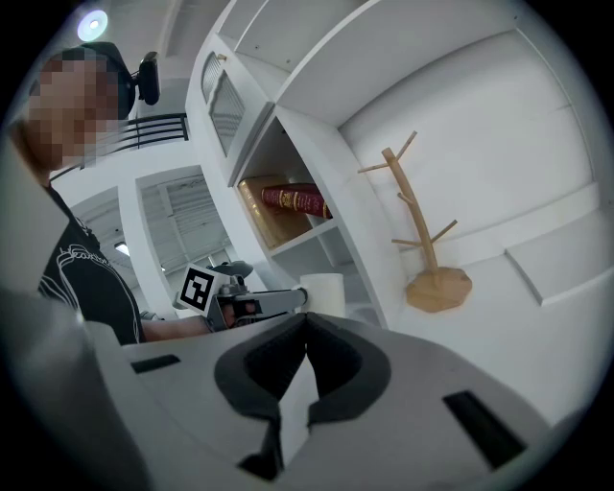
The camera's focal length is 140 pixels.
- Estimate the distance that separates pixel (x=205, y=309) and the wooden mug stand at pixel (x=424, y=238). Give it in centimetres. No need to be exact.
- 41 cm
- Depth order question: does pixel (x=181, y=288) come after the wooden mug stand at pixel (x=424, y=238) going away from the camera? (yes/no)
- No
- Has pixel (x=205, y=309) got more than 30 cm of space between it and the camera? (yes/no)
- No
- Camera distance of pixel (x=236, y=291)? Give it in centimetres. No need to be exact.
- 21 cm
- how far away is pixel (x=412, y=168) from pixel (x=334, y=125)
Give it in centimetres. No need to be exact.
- 25 cm
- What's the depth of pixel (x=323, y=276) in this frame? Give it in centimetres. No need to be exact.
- 23 cm
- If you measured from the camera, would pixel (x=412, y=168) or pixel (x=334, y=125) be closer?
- Pixel (x=412, y=168)
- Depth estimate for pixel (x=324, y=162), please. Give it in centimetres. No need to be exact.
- 24 cm
